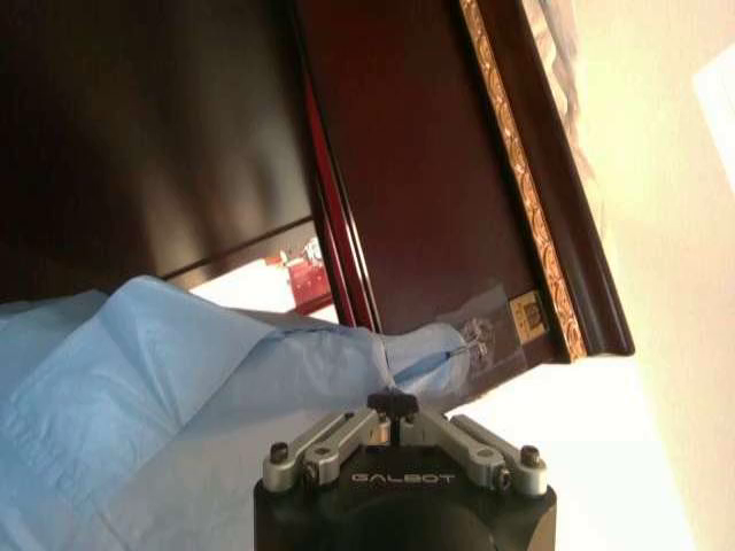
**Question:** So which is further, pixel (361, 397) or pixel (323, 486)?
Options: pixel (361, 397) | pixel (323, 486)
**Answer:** pixel (361, 397)

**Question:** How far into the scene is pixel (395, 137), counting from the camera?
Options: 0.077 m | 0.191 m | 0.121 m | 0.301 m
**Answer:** 0.301 m

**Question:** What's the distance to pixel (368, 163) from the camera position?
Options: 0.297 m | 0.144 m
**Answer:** 0.297 m

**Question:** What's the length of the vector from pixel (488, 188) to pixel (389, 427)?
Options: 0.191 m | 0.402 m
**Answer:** 0.191 m

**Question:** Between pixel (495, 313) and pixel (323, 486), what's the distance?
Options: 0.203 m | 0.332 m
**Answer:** 0.203 m

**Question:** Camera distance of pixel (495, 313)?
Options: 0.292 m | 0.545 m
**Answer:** 0.292 m

